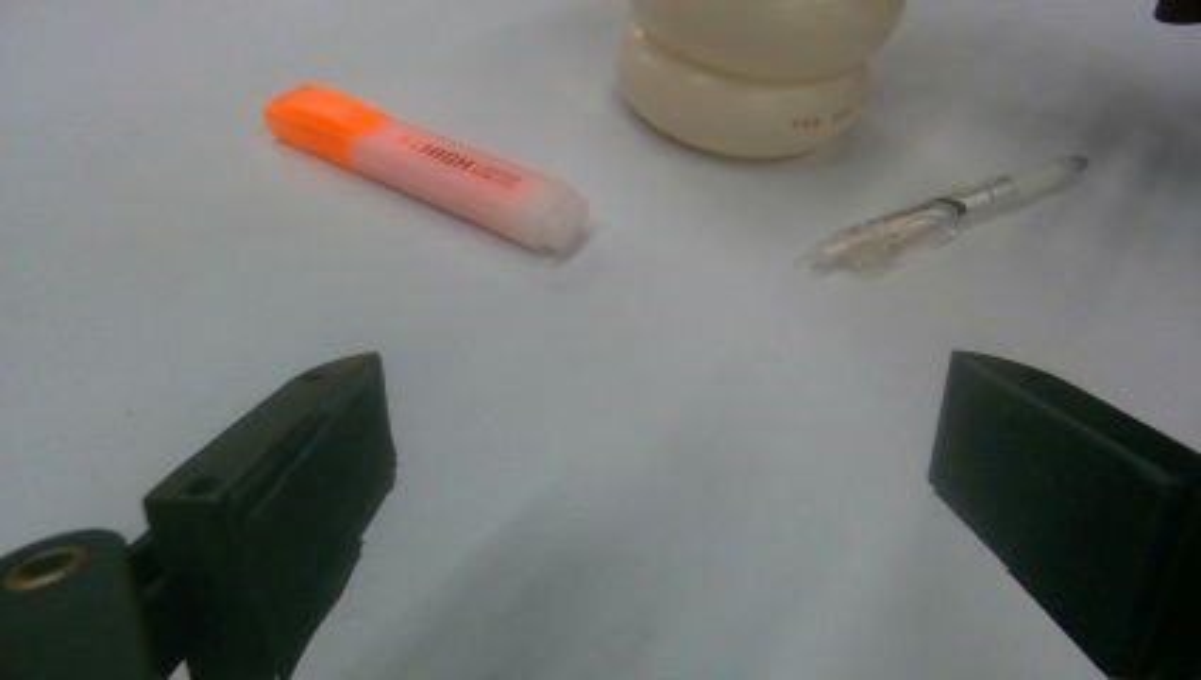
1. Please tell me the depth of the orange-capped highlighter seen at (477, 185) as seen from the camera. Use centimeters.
19.4 centimeters, roughly.
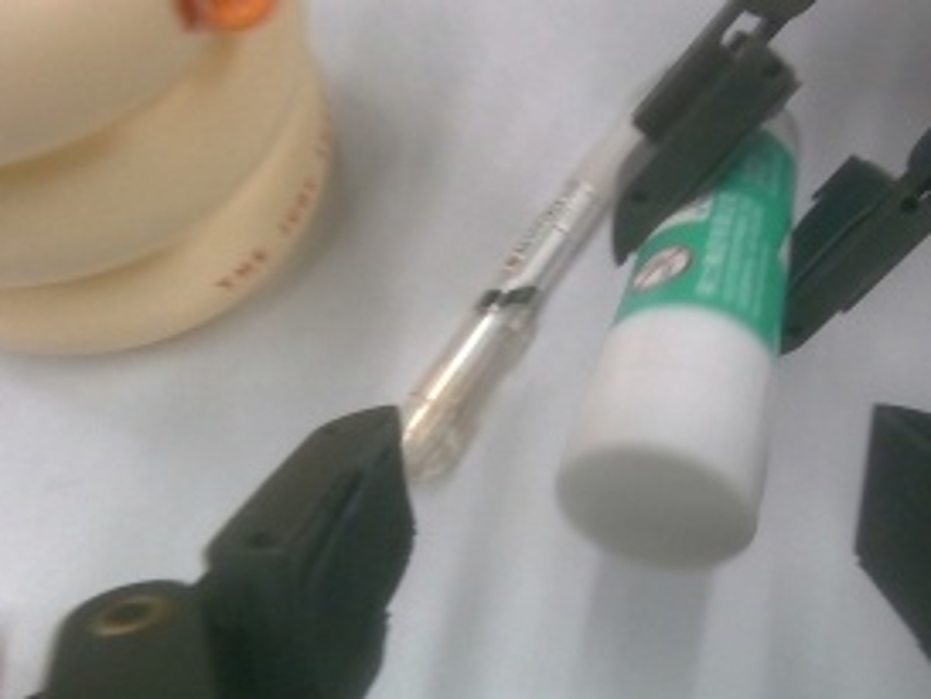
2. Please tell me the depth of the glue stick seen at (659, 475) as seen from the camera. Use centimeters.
9.8 centimeters, roughly.
